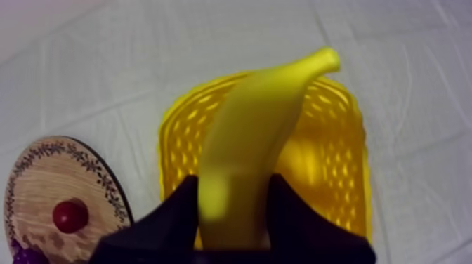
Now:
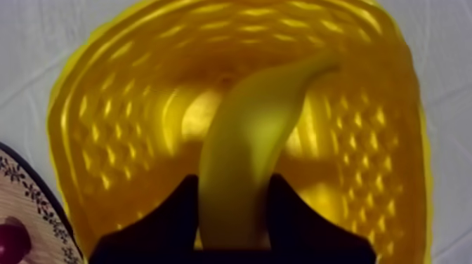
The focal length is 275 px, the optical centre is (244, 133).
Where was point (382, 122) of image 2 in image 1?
[349, 158]
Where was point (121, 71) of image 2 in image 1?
[200, 110]
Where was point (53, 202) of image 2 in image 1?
[121, 190]
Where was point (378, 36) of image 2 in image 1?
[347, 107]
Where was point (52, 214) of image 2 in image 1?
[117, 199]
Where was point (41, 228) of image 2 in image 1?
[103, 209]
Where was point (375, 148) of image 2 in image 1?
[345, 175]
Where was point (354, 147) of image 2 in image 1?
[335, 175]
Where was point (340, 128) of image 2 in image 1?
[328, 163]
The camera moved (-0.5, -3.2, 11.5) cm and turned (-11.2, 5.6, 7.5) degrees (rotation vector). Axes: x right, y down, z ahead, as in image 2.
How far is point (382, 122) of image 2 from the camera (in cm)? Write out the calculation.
Match in image 1: (349, 158)
Lens distortion: too large to triangulate
Estimated depth ~ 14.9 cm
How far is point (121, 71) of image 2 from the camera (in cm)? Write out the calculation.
Match in image 1: (200, 110)
Lens distortion: too large to triangulate
Estimated depth ~ 14.9 cm
